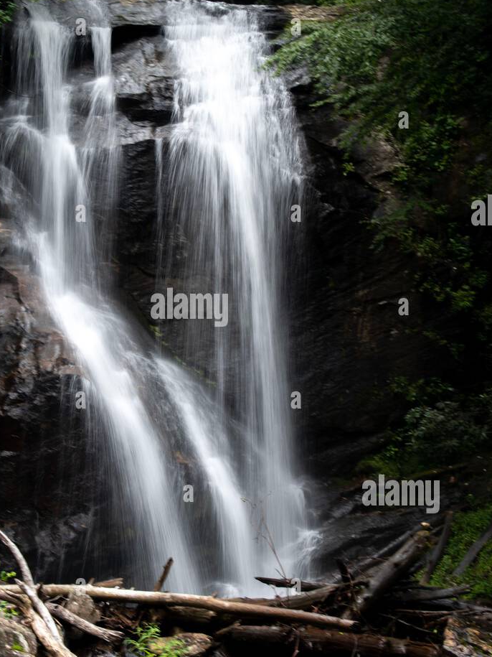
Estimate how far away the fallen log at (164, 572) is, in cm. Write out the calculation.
Endpoints: (172, 557), (156, 591)
Real size ≈ 36.4 cm
Apparent size = √((172 - 156)² + (591 - 557)²) = 38 px
Focal length ≈ 790 px
Distance from the camera = focal length · real size / apparent size = 790 · 36.4 / 38 = 756.7 cm
